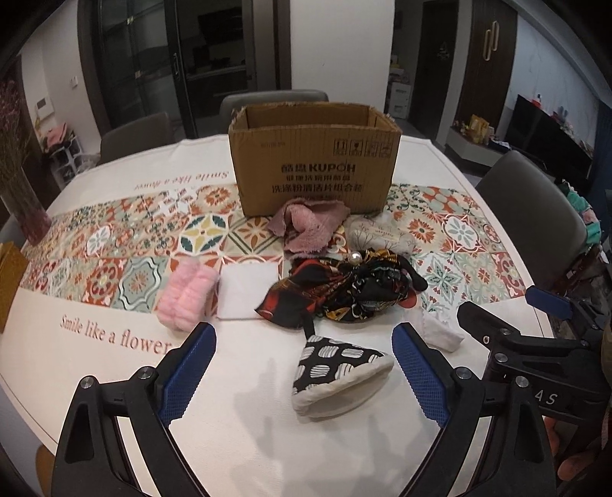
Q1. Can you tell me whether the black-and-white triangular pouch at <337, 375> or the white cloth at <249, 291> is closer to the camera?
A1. the black-and-white triangular pouch

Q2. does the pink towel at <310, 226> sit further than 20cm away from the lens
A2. yes

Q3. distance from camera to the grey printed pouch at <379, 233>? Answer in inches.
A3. 13.3in

